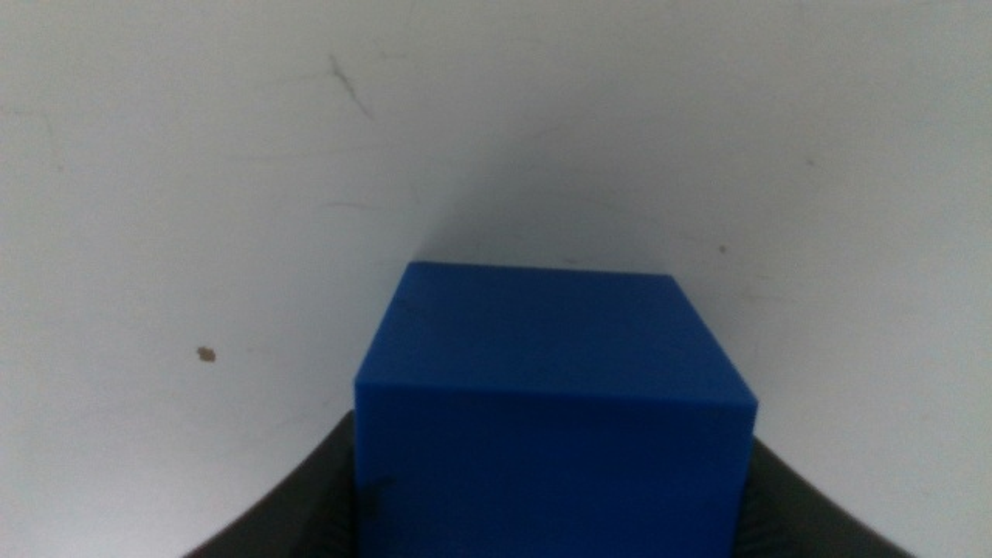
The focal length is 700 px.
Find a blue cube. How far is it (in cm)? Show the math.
Location: (555, 403)
Edges: (355, 409), (755, 409)
Size in the image = 755 − 355 = 400 px
Real size ≈ 5.3 cm
Distance from the camera = focal length × real size / size in the image = 700 × 5.3 / 400 = 9.3 cm
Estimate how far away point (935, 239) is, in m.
0.142
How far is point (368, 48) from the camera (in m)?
0.133
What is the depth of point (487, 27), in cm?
13.1
